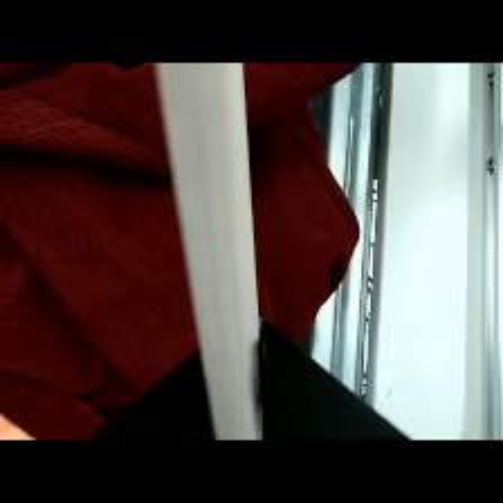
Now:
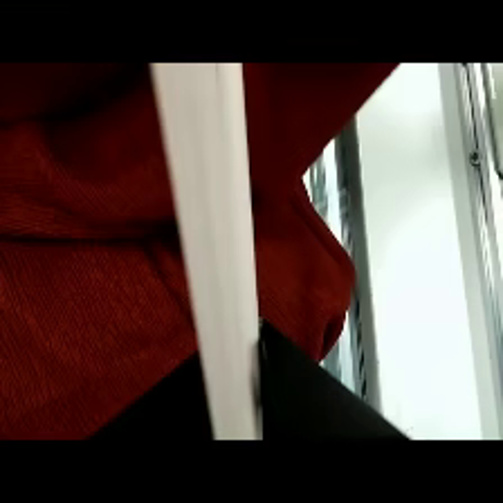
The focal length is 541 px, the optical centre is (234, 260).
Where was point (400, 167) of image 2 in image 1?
[420, 163]
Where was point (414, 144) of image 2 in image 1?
[435, 146]
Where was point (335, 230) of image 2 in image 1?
[356, 206]
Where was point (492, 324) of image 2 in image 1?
[488, 307]
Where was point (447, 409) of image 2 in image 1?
[436, 372]
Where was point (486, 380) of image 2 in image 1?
[475, 354]
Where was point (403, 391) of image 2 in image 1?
[397, 349]
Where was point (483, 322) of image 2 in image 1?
[479, 304]
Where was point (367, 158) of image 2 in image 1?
[391, 152]
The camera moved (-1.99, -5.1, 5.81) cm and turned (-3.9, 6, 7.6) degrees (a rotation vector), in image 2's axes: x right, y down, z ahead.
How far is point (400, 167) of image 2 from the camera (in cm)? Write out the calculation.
Same point in image 1: (420, 163)
Lens distortion: small
With the camera's turn undone = (420, 163) rotated by (3.9, -6, -7.6) degrees = (345, 108)
Parallax in y = 108 - 167 = -59 px
Pixels from centre = 108 - 260 = -152 px
Depth = (focal length * move down - pixels from centre * move ahead) / parallax = (541 * (-5.1) - (-152) * 5.81) / (-59) = (-2759.1 - (-883.12)) / (-59) = -1875.98 / (-59) = 31.8 cm
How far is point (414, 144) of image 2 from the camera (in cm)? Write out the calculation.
Same point in image 1: (435, 146)
Lens distortion: small
With the camera's turn undone = (435, 146) rotated by (3.9, -6, -7.6) degrees = (357, 89)
Parallax in x = 357 - 414 = -57 px
Pixels from centre = 357 - 234 = 123 px
Depth = (focal length * move right - pixels from centre * move ahead) / parallax = (541 * (-1.99) - 123 * 5.81) / (-57) = (-1076.59 - 714.63) / (-57) = -1791.22 / (-57) = 31.4 cm
